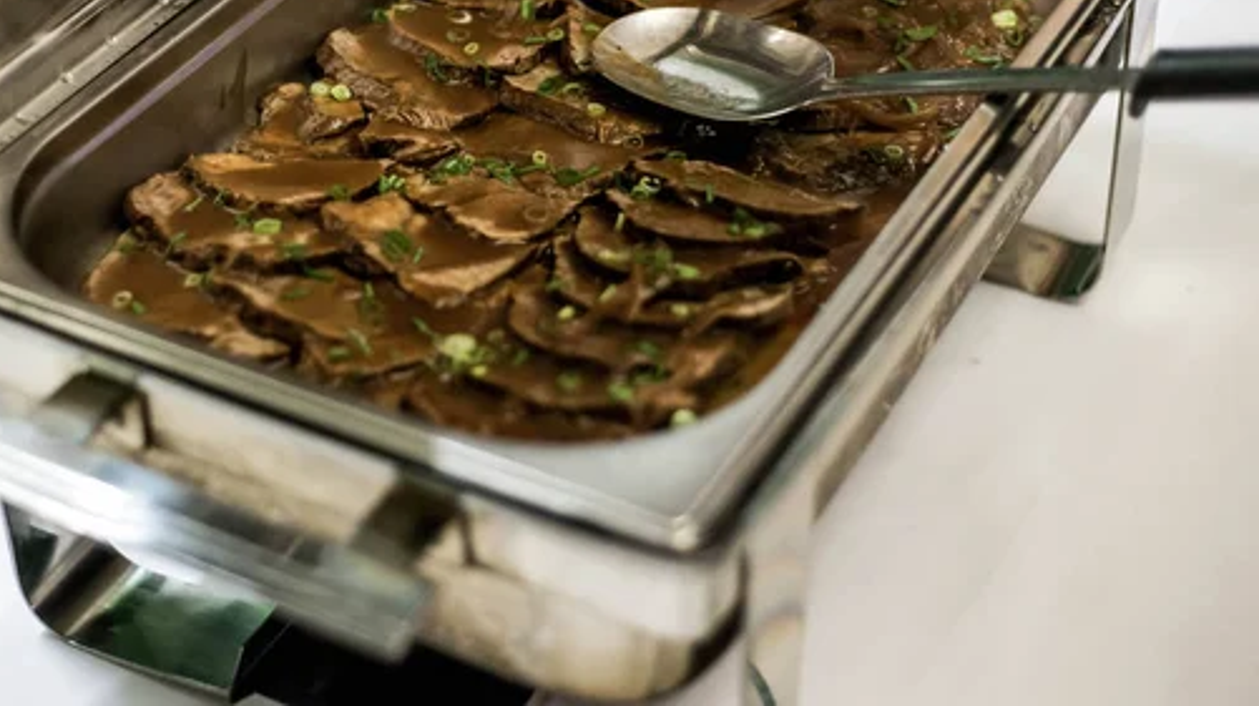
The metal stand leg at (131, 609) sits 1.182 meters from the camera.
Out of the metal side handle at (204, 526) and the sliced meat in sauce at (569, 177), the one further from the camera is the sliced meat in sauce.
From where the picture was taken, the spoon bowl at (712, 64) is about 1.251 meters away.
The estimated distance from the metal side handle at (204, 526) to the metal stand leg at (131, 609) is 0.187 meters.
The 3D distance between the spoon bowl at (712, 64) and the sliced meat in sauce at (569, 177) comes to 0.095 meters.
Point (855, 212) lies at a distance from point (84, 498) of about 0.355 meters.
A string stretched from point (792, 152) to point (810, 252) would measure 0.068 meters.
